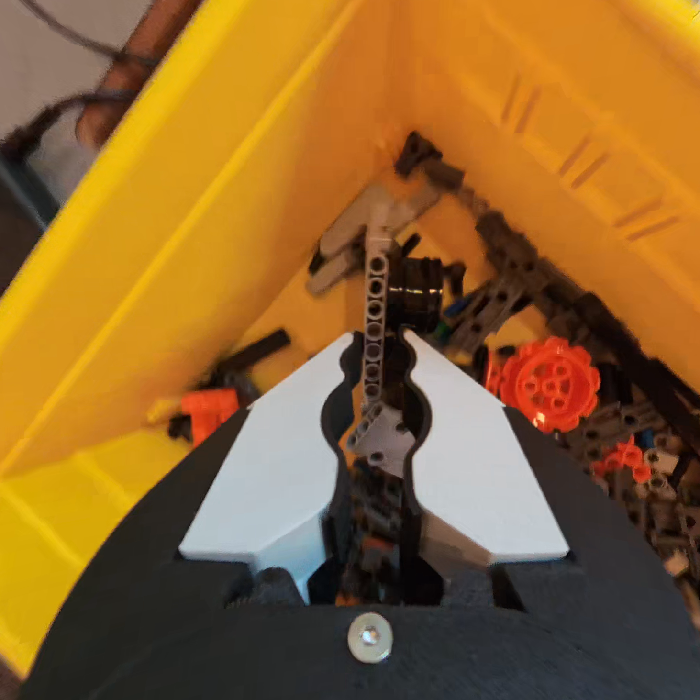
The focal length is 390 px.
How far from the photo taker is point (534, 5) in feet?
0.269

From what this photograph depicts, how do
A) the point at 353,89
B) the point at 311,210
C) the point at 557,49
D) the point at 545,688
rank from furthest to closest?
the point at 311,210 → the point at 353,89 → the point at 557,49 → the point at 545,688

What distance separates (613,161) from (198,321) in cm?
14.5

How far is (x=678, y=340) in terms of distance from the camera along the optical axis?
0.429 feet

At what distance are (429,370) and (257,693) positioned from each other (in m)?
0.079

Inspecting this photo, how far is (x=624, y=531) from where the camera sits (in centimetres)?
6.1

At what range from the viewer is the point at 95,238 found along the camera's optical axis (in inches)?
3.83

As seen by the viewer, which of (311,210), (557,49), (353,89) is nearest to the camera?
(557,49)

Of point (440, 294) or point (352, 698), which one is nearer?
point (352, 698)

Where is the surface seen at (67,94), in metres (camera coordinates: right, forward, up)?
(-0.136, 0.208, 0.124)

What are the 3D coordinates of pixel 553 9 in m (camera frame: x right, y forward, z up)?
(0.042, 0.079, 0.069)

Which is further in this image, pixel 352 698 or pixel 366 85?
pixel 366 85

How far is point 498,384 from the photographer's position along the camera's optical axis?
0.160 metres

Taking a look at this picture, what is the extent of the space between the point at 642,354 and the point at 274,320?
159 mm

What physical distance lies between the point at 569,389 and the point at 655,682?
4.85 inches

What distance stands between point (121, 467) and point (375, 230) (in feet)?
0.469

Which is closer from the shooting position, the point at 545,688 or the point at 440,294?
the point at 545,688

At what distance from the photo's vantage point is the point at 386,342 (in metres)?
0.144

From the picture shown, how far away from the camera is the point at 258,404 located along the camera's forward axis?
3.88 inches

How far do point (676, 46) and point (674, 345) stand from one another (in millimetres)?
107

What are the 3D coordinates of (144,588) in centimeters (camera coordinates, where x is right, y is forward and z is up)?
(-3.1, 6.1, -3.7)

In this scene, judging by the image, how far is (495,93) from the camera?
111 millimetres

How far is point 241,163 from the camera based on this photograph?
0.113 metres
